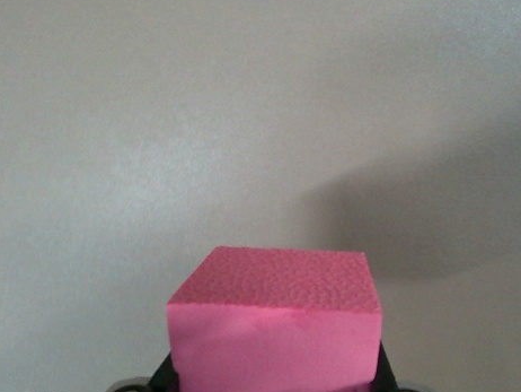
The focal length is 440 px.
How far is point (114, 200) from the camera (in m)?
0.262
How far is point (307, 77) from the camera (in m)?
0.242
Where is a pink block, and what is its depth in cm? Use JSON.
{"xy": [275, 329], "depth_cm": 12.2}
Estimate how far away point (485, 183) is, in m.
0.248
